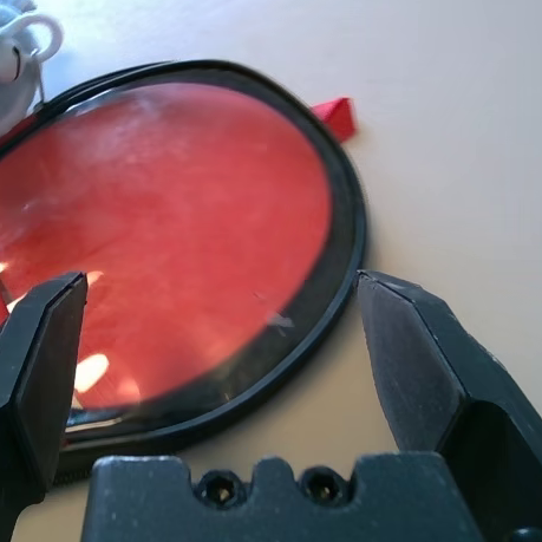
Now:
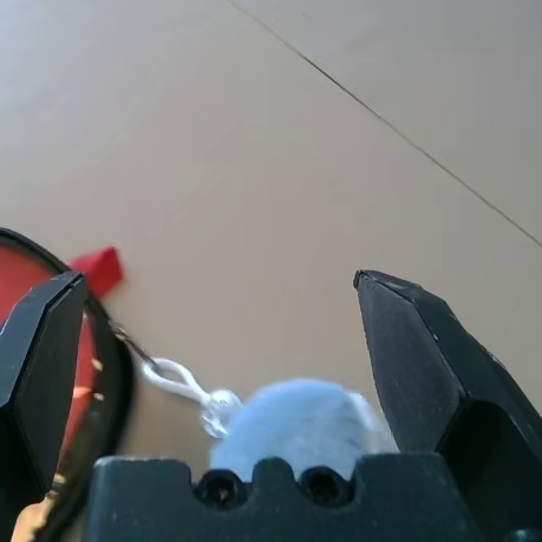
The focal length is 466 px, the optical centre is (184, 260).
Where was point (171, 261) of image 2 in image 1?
[419, 112]
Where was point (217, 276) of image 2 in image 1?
[483, 131]
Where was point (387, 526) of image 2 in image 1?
on the gripper
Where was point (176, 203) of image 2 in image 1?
[425, 50]
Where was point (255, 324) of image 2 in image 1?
[540, 187]
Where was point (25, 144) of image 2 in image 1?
out of view
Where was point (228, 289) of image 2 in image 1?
[499, 146]
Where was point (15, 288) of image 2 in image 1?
[236, 126]
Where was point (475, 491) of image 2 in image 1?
on the gripper
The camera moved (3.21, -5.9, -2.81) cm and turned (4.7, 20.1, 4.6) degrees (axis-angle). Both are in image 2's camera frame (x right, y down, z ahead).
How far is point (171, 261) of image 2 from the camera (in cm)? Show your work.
Match in image 1: (419, 112)
Lens distortion: small
With the camera's turn undone = (419, 112) rotated by (-4.7, -20.1, -4.6) degrees = (226, 155)
Disparity in y = 155 - 261 = -106 px
Pixels from centre = 155 - 260 = -105 px
Depth = (focal length · move down - pixels from centre · move ahead) / disparity = (466 · (-5.9) - (-105) · (-2.81)) / (-106) = (-2749.4 - 295.05) / (-106) = -3044.45 / (-106) = 28.7 cm
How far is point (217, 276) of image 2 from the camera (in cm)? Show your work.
Match in image 1: (483, 131)
Lens distortion: small
With the camera's turn undone = (483, 131) rotated by (-4.7, -20.1, -4.6) degrees = (277, 172)
Disparity in y = 172 - 276 = -104 px
Pixels from centre = 172 - 260 = -88 px
Depth = (focal length · move down - pixels from centre · move ahead) / disparity = (466 · (-5.9) - (-88) · (-2.81)) / (-104) = (-2749.4 - 247.28) / (-104) = -2996.68 / (-104) = 28.8 cm
